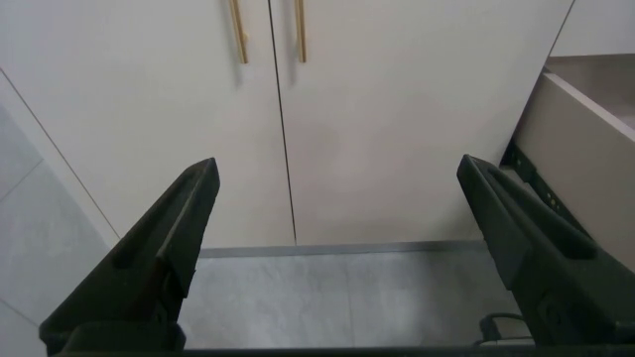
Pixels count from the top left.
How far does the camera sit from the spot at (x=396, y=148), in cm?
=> It's 58.8 cm away.
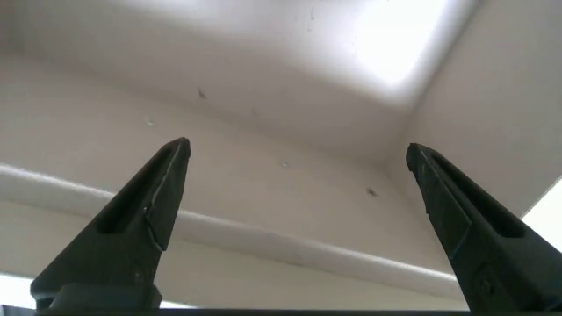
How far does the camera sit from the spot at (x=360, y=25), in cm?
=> It's 22.6 cm away.
